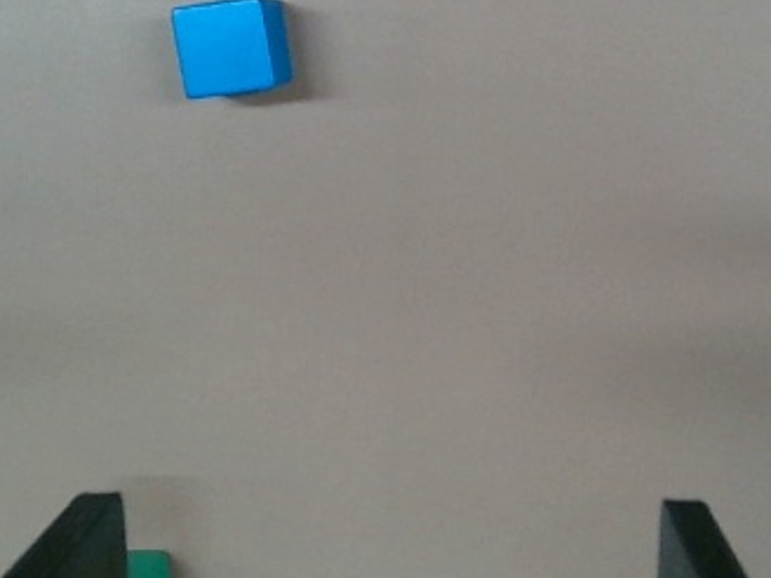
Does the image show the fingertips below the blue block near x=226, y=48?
Yes.
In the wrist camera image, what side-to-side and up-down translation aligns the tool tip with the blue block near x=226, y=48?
Move 11.1 cm to the left and 9.8 cm up to align with the blue block near x=226, y=48.
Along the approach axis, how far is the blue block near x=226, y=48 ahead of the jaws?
Approximately 33.5 cm.
